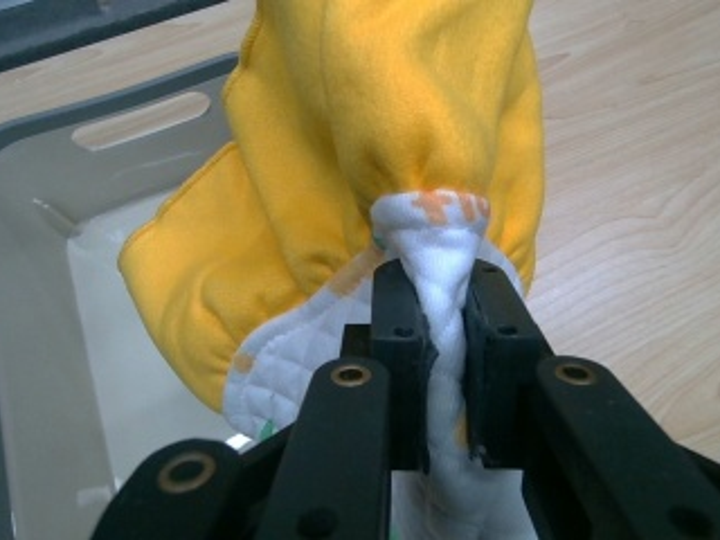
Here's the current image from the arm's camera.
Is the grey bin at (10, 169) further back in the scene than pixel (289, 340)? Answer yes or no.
Yes
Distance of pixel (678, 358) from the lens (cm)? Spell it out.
Thirty centimetres
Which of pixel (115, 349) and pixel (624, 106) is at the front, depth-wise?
Pixel (115, 349)
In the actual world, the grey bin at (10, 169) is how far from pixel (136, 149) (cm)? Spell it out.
Seven centimetres
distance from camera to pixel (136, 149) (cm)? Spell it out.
Thirty-two centimetres
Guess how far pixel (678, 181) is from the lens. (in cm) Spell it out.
Thirty-five centimetres
